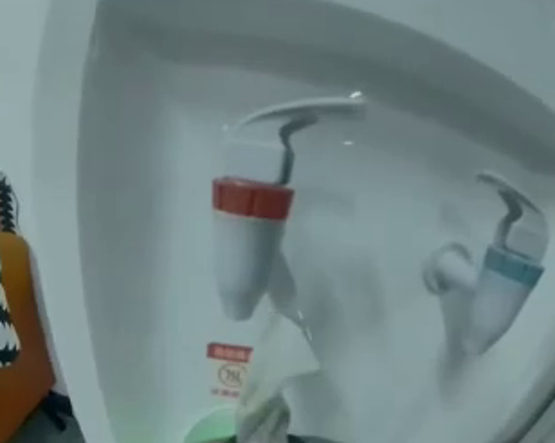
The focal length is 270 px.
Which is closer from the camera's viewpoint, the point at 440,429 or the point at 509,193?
the point at 509,193

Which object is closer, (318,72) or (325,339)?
(318,72)

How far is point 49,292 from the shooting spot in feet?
0.361

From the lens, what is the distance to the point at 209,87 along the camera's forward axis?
12.0 cm

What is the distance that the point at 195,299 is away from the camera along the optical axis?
13.5cm

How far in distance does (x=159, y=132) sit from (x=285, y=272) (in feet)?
0.294

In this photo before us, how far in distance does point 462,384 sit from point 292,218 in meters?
0.169

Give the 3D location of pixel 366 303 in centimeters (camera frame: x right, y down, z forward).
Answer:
(5.0, 4.3, 14.1)

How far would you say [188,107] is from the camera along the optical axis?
0.121 m

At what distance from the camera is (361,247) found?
138 mm

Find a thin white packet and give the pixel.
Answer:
[271,377]

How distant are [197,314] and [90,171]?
0.284 feet

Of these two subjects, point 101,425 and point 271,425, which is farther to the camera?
point 101,425

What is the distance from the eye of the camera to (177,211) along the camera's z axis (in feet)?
0.418

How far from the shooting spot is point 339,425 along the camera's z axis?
15.2 centimetres

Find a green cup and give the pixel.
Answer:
[211, 429]

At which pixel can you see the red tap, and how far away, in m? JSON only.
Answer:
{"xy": [253, 198], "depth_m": 0.078}

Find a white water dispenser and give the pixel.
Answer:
(145,206)

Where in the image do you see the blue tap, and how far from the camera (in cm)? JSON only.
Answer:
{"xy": [507, 271], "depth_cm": 8.9}

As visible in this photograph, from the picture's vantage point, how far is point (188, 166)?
12.5 cm

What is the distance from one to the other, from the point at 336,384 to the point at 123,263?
5.62 inches

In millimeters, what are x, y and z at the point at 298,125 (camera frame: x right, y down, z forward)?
(9, -44, 126)
